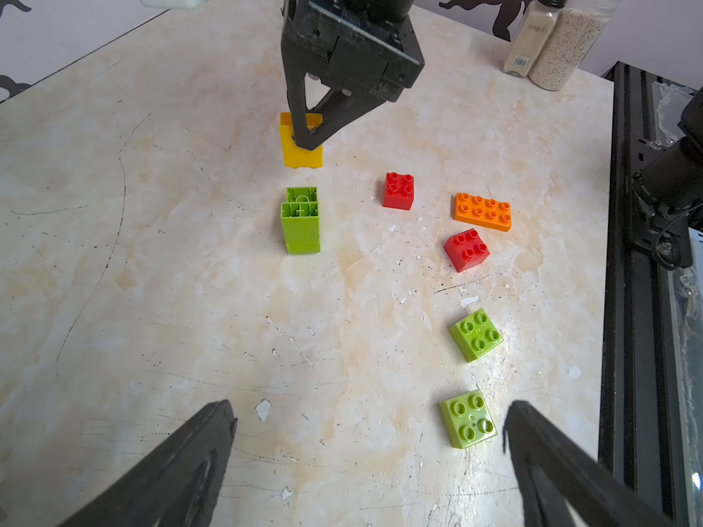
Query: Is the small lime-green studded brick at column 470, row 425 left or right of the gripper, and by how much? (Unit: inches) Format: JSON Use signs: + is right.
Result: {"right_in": 3.2}
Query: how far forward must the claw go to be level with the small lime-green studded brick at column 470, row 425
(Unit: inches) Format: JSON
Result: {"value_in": 3.2}
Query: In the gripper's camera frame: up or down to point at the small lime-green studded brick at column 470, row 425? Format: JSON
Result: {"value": "down"}
